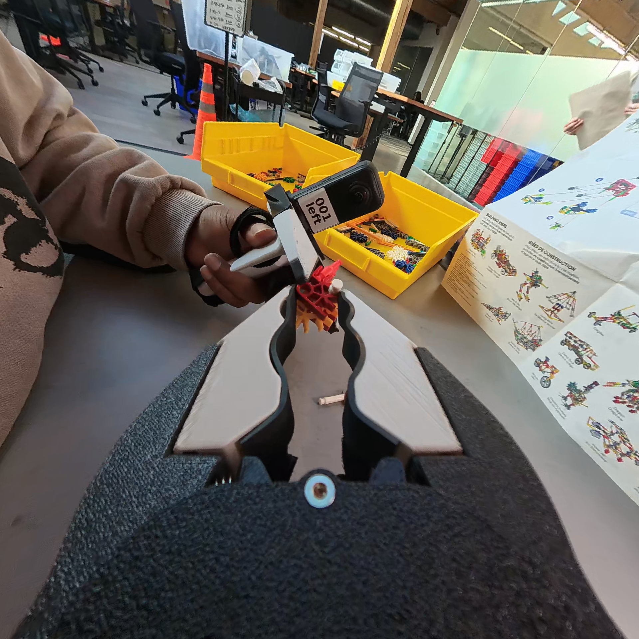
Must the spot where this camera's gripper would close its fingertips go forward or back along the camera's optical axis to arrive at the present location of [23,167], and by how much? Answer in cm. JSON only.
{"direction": "forward", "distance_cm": 8.7}

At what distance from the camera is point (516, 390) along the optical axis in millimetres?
336

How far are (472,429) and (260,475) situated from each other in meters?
0.053

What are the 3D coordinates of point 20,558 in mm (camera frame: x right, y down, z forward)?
(-152, 122, 137)

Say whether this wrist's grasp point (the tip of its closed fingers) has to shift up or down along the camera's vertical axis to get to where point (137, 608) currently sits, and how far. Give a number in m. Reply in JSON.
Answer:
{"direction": "down", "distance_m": 0.056}

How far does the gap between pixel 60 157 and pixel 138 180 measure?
0.074 m

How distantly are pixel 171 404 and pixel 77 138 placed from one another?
32.8 centimetres

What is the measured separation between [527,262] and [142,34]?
14.413ft

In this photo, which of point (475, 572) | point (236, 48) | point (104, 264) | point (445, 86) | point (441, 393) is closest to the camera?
point (475, 572)

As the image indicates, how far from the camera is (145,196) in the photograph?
9.93 inches

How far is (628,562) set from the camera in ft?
0.719

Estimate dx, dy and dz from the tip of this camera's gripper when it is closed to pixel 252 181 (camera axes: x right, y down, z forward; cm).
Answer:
(-11.7, -22.7, 31.4)

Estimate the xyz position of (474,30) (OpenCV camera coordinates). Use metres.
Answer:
(2.558, -4.777, 4.436)

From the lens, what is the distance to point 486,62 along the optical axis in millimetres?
4201

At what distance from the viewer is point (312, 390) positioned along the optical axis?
25.7 centimetres

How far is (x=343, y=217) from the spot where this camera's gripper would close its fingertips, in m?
0.153

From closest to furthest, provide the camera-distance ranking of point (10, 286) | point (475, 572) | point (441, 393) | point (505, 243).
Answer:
point (475, 572) → point (441, 393) → point (10, 286) → point (505, 243)

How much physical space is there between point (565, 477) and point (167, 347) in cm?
40.2

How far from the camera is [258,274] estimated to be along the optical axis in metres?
0.233

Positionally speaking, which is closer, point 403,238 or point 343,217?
point 343,217

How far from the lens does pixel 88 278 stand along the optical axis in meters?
0.279

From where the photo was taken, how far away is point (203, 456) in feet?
0.202

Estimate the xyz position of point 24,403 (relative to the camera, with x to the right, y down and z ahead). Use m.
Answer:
(-0.204, 0.058, 0.185)

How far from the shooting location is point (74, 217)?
25.8cm

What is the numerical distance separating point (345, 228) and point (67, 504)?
1.696 ft

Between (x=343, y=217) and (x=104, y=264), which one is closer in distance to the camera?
(x=343, y=217)

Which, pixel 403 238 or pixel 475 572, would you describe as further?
pixel 403 238
